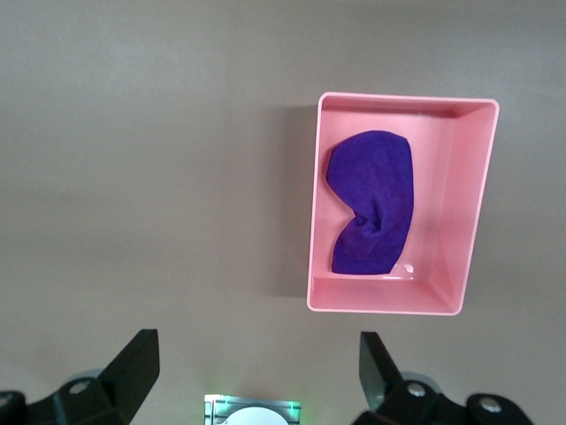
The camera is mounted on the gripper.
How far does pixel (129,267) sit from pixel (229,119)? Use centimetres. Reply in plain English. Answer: In the real scene, pixel (229,119) and pixel (129,267) are separated by 32.5 centimetres, point to point.
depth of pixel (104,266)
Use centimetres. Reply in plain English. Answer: From where the picture was taken, pixel (104,266) is about 62.4 centimetres away.
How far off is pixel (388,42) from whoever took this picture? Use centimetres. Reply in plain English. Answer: Pixel (388,42) sits 52.3 centimetres from the camera.
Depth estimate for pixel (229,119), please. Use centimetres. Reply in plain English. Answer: The z-distance from the camera to pixel (229,119) is 55.4 centimetres.
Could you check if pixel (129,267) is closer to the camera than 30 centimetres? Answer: no
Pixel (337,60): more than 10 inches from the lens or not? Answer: yes
